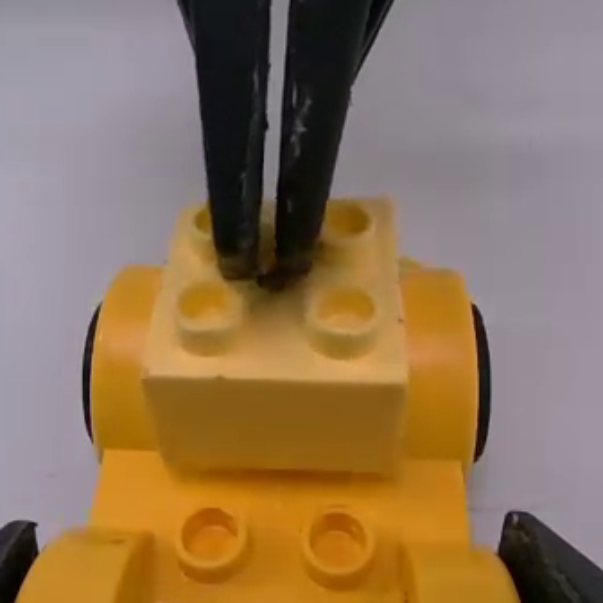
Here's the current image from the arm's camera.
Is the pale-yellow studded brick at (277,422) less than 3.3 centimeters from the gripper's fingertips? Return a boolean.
true

